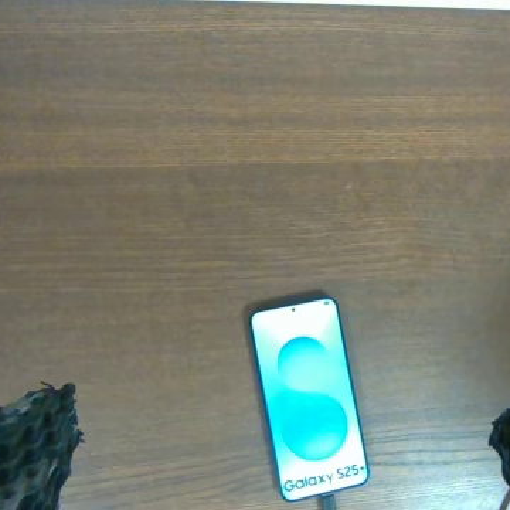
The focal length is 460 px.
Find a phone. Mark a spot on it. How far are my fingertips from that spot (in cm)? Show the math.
Where the fingertips would meet: pixel (291, 418), depth ~ 9.5 cm
Phone: pixel (296, 327), depth ~ 38.4 cm
Ahead = object depth - fingertip depth = 38.4 - 9.5 = 28.9 cm
Right of the fingertips ~ 0.2 cm
Down from the fingertips ~ 2.6 cm
Distance = sqrt(ahead**2 + right**2 + down**2) = sqrt(28.9**2 + 0.2**2 + 2.6**2) = 29.0 cm
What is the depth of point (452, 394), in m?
0.407
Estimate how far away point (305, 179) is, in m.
0.405
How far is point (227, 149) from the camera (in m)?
0.398
